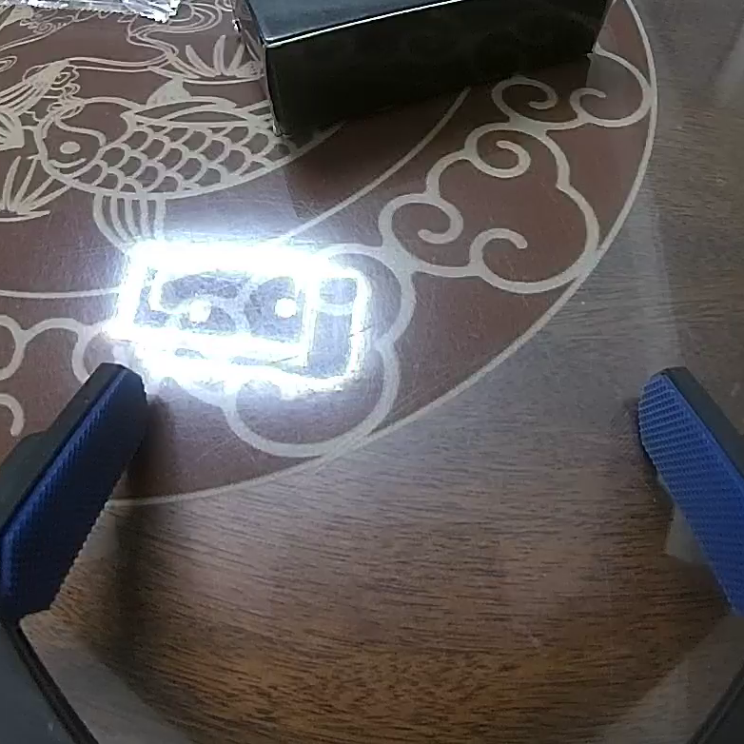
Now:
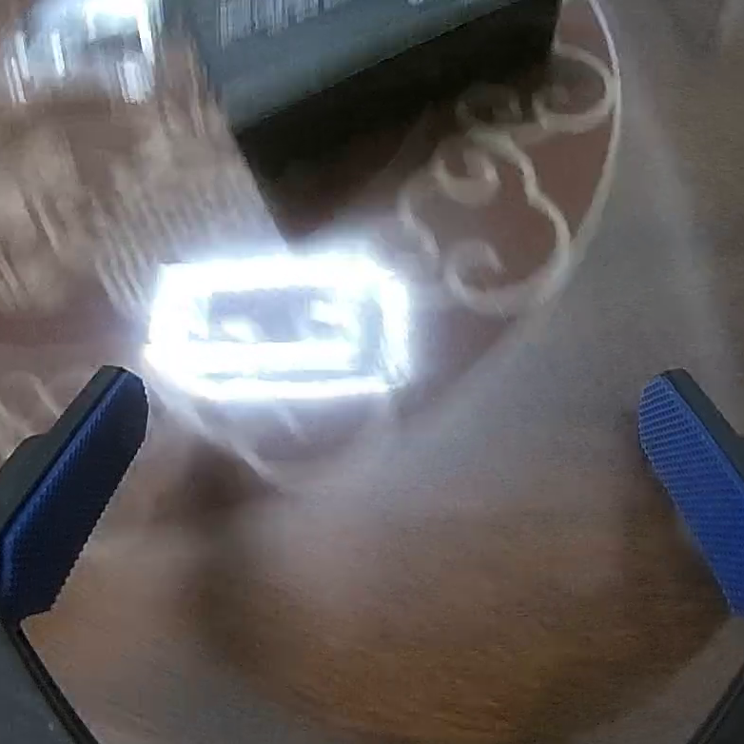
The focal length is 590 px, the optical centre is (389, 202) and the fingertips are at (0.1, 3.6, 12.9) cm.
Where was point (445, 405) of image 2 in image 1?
[456, 387]
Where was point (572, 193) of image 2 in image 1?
[603, 191]
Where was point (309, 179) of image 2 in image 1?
[332, 141]
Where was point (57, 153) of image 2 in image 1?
[65, 87]
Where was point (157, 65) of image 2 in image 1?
[184, 11]
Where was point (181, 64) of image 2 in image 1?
[212, 9]
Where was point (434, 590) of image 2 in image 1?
[423, 587]
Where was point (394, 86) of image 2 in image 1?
[432, 62]
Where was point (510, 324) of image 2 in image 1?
[530, 309]
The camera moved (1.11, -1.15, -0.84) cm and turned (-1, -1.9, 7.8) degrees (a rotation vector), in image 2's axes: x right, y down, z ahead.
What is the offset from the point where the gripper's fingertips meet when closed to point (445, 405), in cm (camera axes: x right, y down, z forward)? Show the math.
In image 1: (456, 387)
Lens distortion: small
Corrected for the turn = (456, 387) rotated by (1, 1.9, -7.8) degrees = (499, 365)
Disparity in x = 499 - 445 = 54 px
Pixels from centre = 499 - 389 = 110 px
Depth = (focal length · move right - pixels from centre · move ahead) / disparity = (590 · 1.11 - 110 · (-0.84)) / 54 = (654.9 - (-92.4)) / 54 = 747.3 / 54 = 13.8 cm
Right of the camera ≈ 1.4 cm
Down from the camera ≈ 5.0 cm
From the fingertips = (right, down, depth) - fingertips = (1.4, 5.0, 13.8) - (0.1, 3.6, 12.9) = (1.3, 1.4, 0.9) cm
Between the fingers? maybe
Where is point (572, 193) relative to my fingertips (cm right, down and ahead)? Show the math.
In image 1: (603, 191)
Lens distortion: too large to triangulate
Depth ≈ 16.8 cm
Right of the camera ≈ 5.4 cm
Down from the camera ≈ -0.3 cm
From the fingertips = (right, down, depth) - fingertips = (5.4, -0.3, 16.8) - (0.1, 3.6, 12.9) = (5.3, -3.9, 3.9) cm
Between the fingers? no
